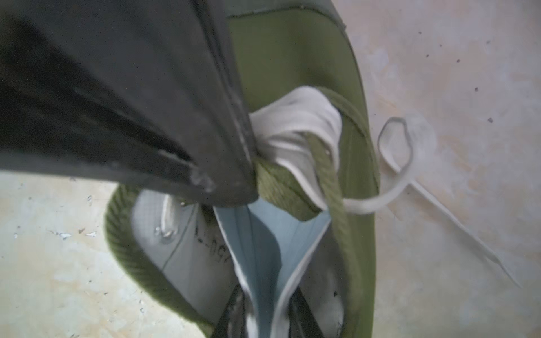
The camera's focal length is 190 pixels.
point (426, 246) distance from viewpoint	140 millimeters
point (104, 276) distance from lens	152 millimeters
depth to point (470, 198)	139 millimeters
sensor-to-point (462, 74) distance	140 millimeters
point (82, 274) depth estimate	153 millimeters
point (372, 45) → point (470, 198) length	127 millimeters
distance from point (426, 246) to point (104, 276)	251 millimeters
